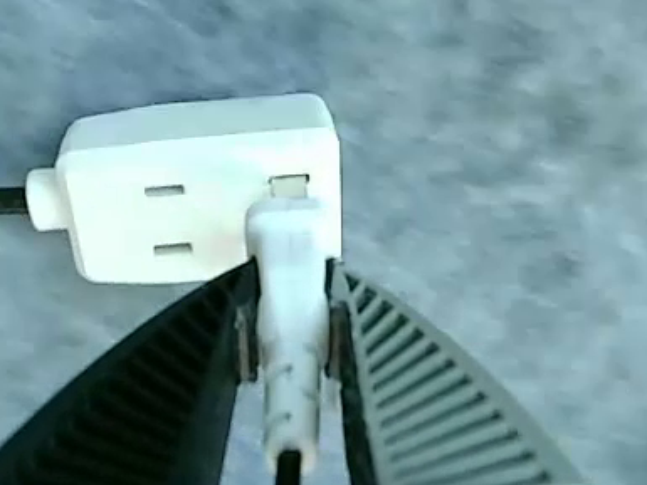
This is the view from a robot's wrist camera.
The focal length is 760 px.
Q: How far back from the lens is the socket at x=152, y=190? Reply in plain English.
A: Measured from the camera, the socket at x=152, y=190 is 154 mm away.
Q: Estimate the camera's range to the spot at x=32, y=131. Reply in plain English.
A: The depth at the spot at x=32, y=131 is 160 mm.
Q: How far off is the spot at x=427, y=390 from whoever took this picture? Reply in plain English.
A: The spot at x=427, y=390 is at a depth of 101 mm.
